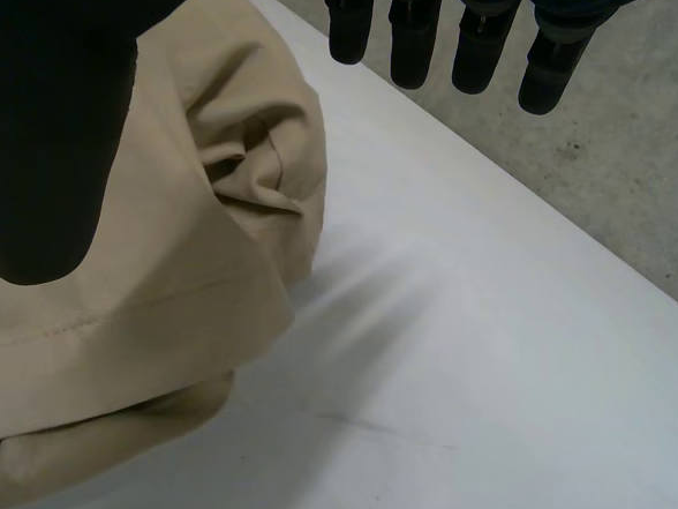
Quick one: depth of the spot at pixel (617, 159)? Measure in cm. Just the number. 54.8
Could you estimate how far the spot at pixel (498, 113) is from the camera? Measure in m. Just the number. 0.609
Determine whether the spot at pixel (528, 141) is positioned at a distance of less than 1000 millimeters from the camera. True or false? true
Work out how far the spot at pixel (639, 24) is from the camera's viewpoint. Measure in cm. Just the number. 49.6
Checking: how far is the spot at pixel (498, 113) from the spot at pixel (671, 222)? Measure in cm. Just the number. 24.3
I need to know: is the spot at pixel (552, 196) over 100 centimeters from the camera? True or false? false
